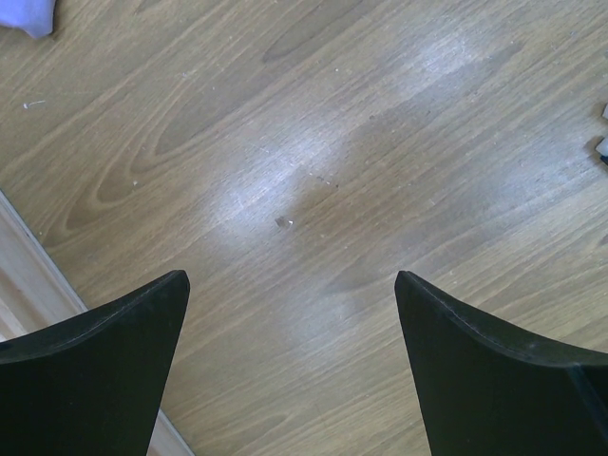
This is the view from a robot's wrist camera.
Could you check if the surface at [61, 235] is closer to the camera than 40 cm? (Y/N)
Y
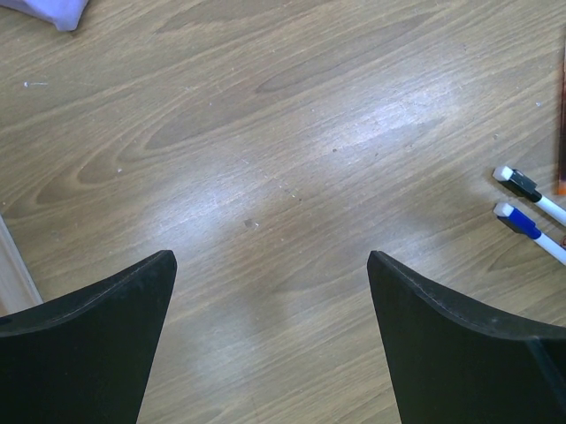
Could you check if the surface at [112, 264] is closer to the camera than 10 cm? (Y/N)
N
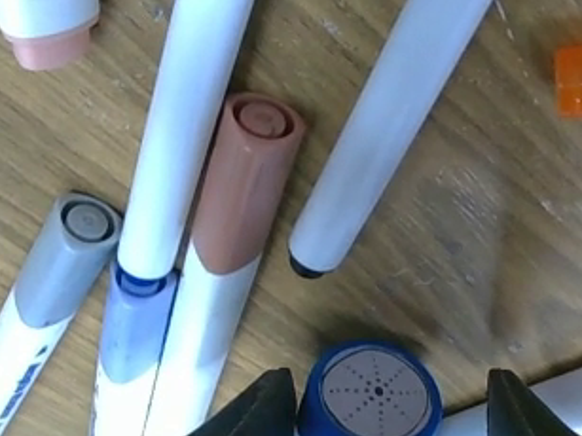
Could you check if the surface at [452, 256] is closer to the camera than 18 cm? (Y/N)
Y
